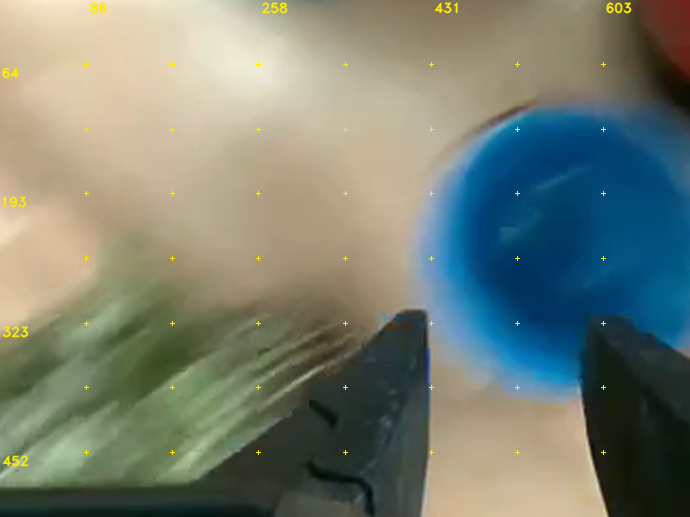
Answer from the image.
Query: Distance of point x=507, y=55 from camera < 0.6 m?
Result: Yes
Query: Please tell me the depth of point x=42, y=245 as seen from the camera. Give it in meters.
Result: 0.364 m
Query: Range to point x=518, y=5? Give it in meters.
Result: 0.288 m
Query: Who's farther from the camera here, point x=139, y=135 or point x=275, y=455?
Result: Point x=139, y=135
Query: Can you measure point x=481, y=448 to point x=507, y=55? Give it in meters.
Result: 0.176 m
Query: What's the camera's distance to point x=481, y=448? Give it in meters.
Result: 0.319 m
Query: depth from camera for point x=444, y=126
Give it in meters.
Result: 0.300 m
